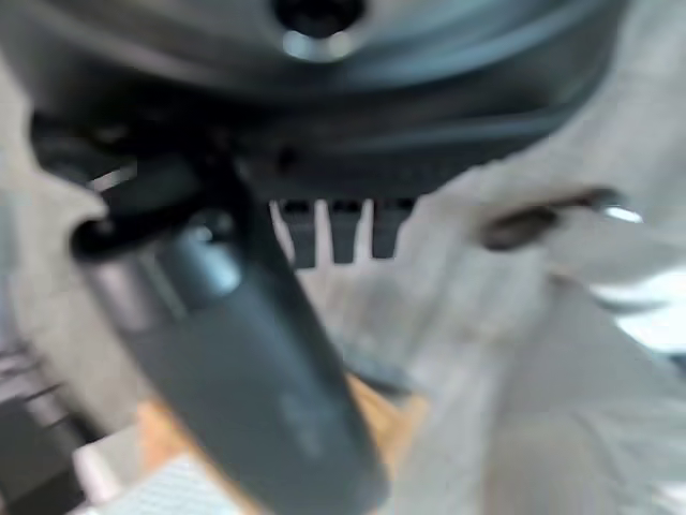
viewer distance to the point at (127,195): 0.059 meters.
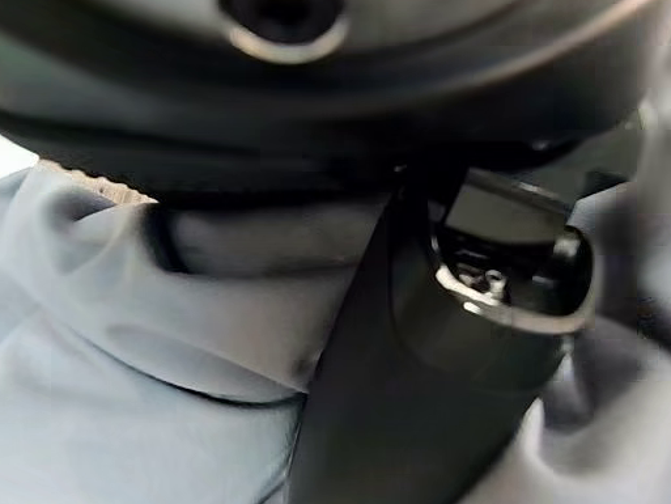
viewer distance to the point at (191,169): 0.065 meters.
